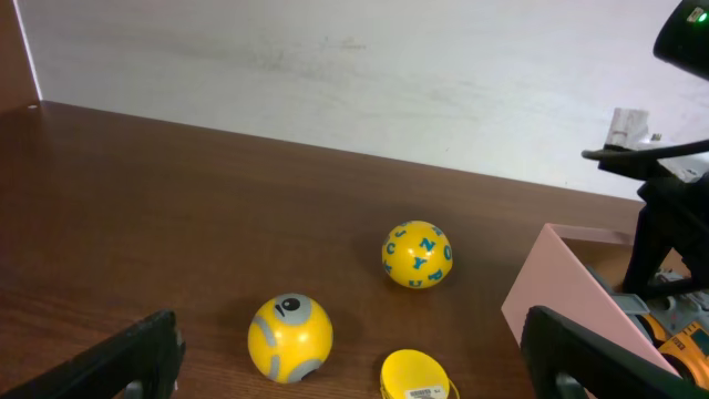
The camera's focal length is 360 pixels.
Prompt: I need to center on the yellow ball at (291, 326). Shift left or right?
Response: Left.

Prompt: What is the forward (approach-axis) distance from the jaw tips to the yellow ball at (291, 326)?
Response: 0.098 m.

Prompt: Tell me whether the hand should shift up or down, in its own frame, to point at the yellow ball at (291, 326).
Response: Down.

